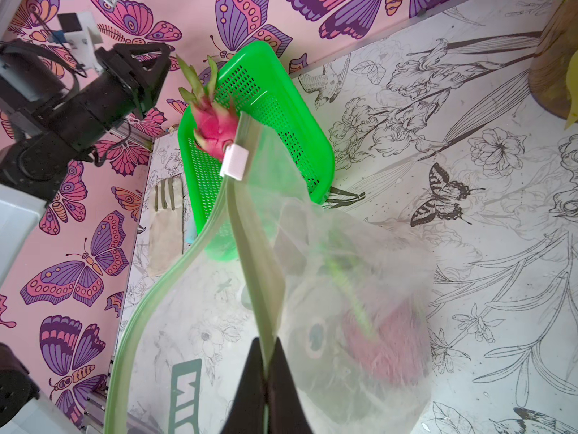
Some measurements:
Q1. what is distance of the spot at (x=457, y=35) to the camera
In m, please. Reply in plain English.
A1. From where the picture was taken, the spot at (x=457, y=35) is about 0.399 meters away.

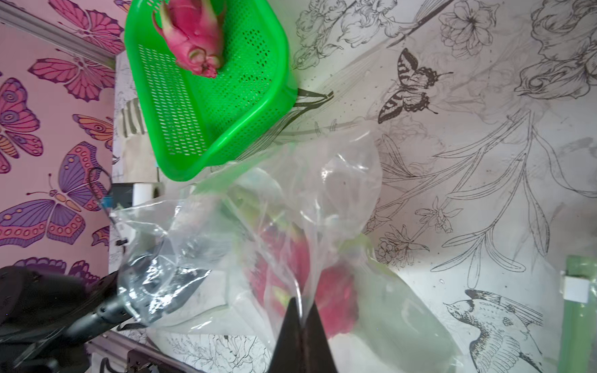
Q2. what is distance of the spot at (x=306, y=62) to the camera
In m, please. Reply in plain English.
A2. From where the picture was taken, the spot at (x=306, y=62) is about 0.350 meters away.

